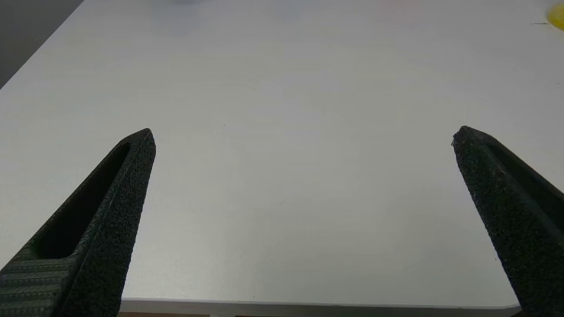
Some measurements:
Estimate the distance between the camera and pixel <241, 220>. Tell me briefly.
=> Somewhere near 252 millimeters.
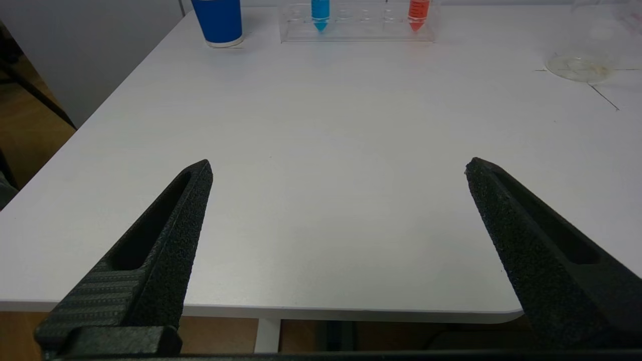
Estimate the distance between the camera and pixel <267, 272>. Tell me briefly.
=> Somewhere near 233 millimeters.
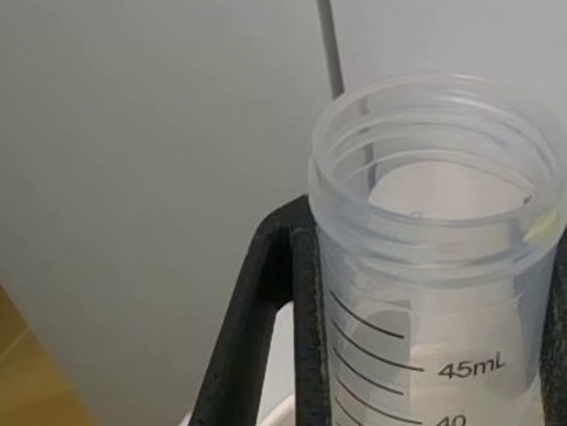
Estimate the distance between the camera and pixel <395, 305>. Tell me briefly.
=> Somewhere near 109 millimeters.
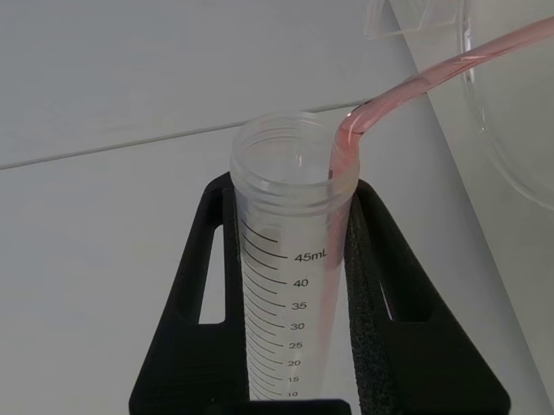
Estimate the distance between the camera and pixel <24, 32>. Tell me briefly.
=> Somewhere near 500 millimeters.
